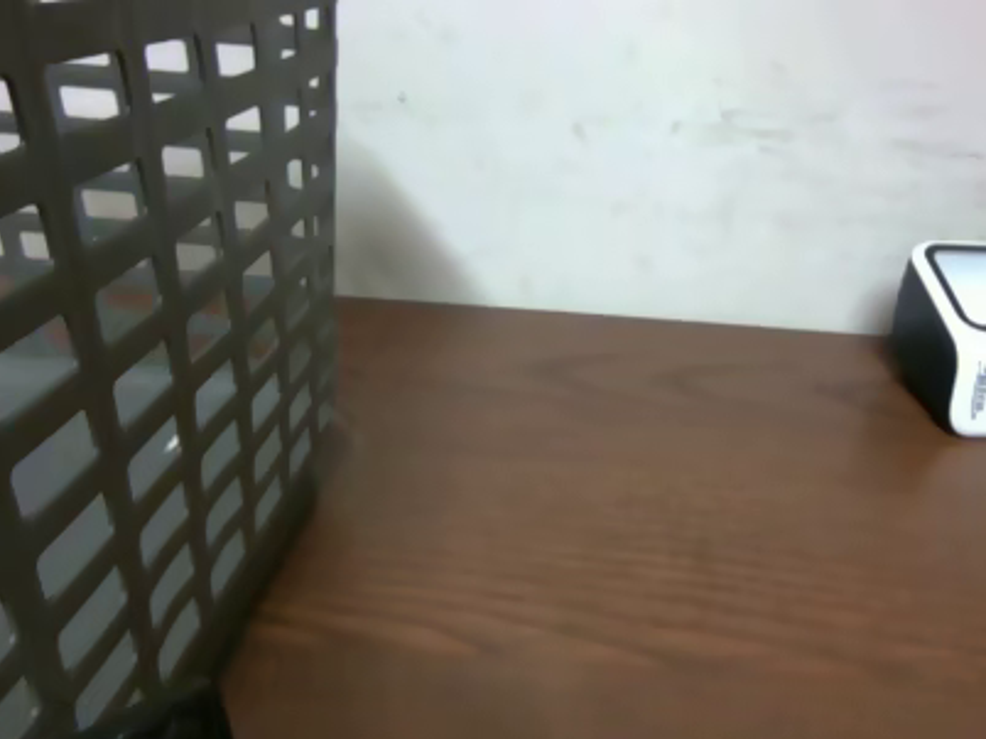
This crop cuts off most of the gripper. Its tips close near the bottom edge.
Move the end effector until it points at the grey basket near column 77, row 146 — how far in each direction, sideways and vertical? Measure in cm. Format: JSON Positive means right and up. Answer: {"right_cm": -10.7, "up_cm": 5.6}
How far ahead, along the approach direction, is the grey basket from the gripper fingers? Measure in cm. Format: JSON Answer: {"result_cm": 9.8}
